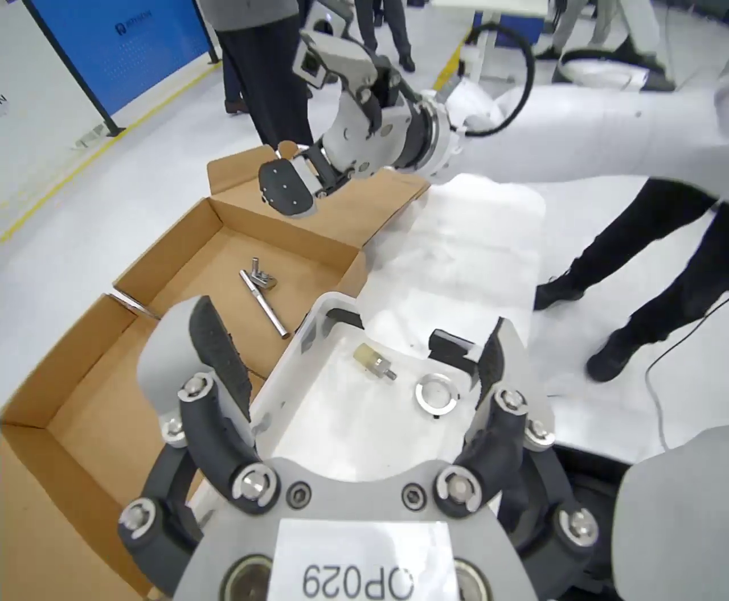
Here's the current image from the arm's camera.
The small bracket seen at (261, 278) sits 43 cm from the camera.
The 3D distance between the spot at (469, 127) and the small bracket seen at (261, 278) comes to 34 cm.
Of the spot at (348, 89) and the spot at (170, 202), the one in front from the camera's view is the spot at (348, 89).
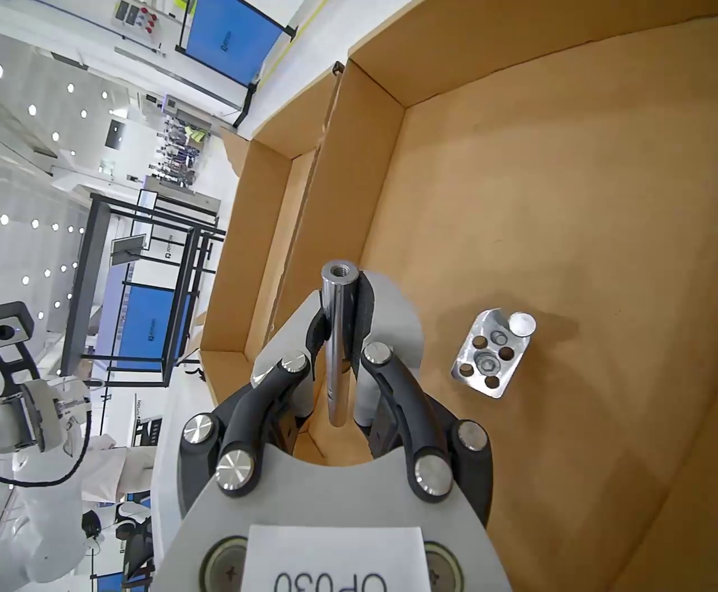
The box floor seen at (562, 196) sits 13 cm from the camera.
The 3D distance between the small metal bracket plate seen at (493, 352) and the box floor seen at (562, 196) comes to 8 cm.
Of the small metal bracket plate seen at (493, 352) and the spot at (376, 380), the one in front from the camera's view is the spot at (376, 380).
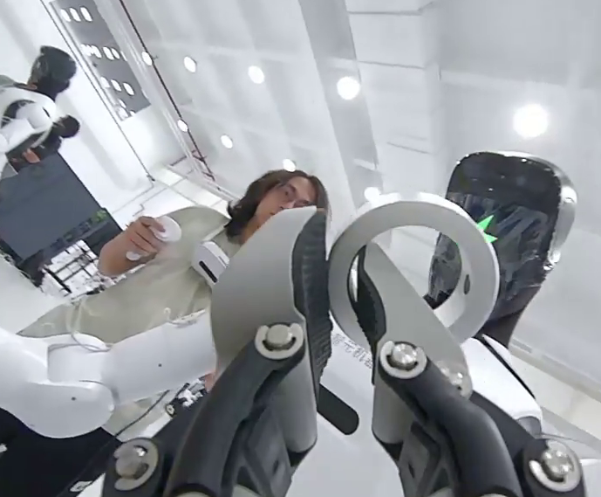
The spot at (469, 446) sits 7 cm from the camera.
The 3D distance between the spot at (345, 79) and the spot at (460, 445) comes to 422 cm.
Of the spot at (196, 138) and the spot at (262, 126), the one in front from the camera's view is the spot at (262, 126).
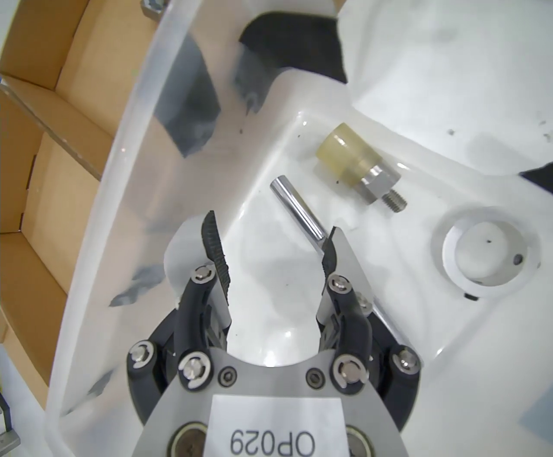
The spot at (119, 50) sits 20 cm from the camera.
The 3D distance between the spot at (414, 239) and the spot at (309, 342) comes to 10 cm.
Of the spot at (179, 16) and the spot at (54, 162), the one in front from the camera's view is the spot at (179, 16).
